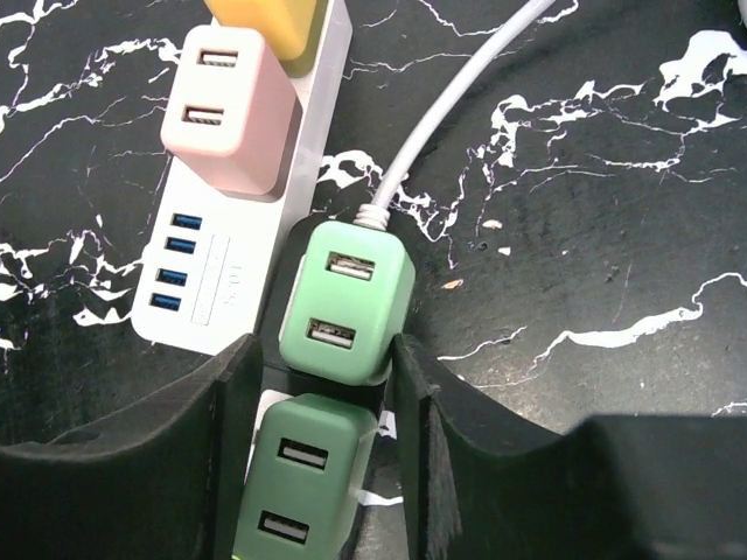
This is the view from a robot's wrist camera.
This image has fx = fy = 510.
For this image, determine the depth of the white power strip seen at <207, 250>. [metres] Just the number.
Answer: 0.186
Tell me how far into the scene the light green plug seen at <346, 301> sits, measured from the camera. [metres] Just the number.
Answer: 0.140
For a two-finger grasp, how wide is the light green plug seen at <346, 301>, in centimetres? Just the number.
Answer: 3.4
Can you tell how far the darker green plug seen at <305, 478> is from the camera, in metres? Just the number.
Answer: 0.133
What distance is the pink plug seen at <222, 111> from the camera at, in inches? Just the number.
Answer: 5.7
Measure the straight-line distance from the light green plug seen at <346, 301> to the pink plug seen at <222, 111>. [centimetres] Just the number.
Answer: 6.5
